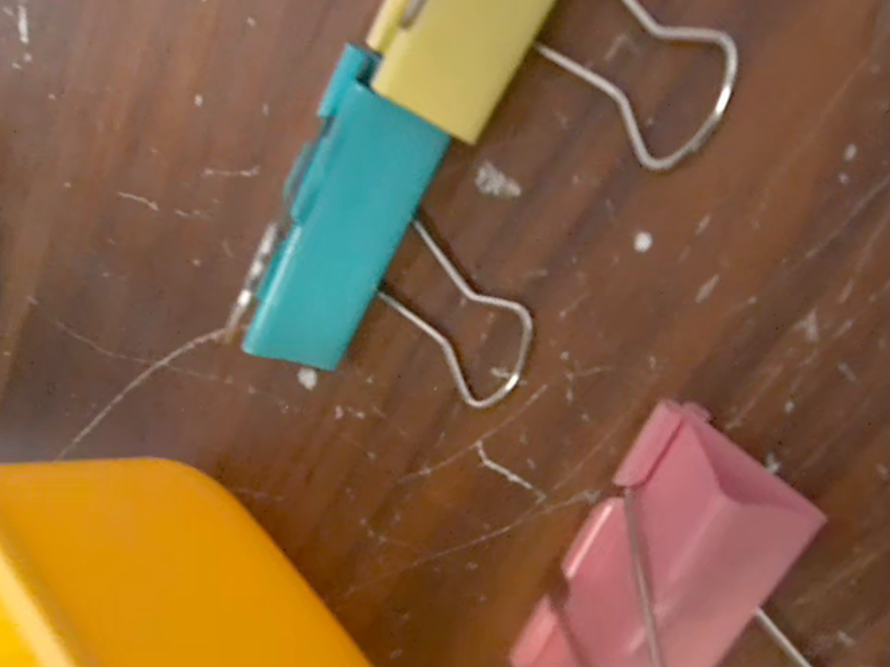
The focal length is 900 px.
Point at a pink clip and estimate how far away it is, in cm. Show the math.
Location: (726, 521)
Edges: (570, 550), (719, 660)
Size in pixels = √((719 − 570)² + (660 − 550)²) = 185 px
Actual size ≈ 2.8 cm
Distance = focal length × actual size / size in pixels = 900 × 2.8 / 185 = 13.6 cm
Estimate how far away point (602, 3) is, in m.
0.14
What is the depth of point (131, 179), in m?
0.23
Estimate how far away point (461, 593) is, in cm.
17.5
